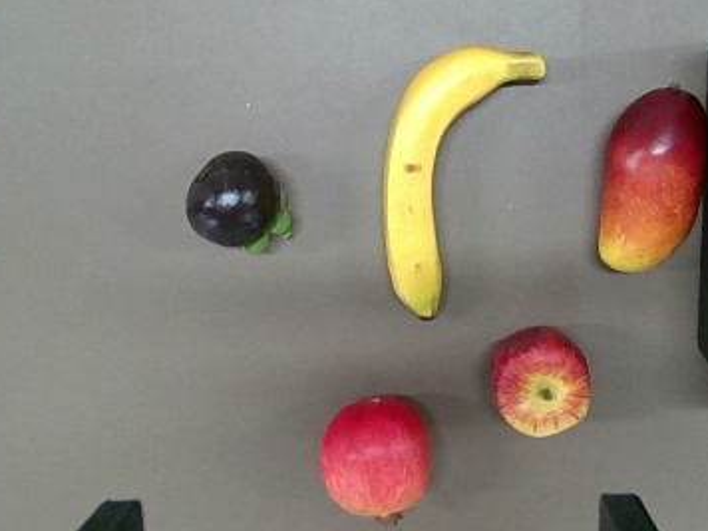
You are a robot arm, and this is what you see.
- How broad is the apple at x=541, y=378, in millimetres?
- 61 mm
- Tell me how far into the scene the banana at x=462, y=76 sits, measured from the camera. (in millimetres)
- 487 mm
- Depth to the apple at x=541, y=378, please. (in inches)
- 19.3 in
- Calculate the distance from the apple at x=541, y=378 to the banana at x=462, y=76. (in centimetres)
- 19.8 cm
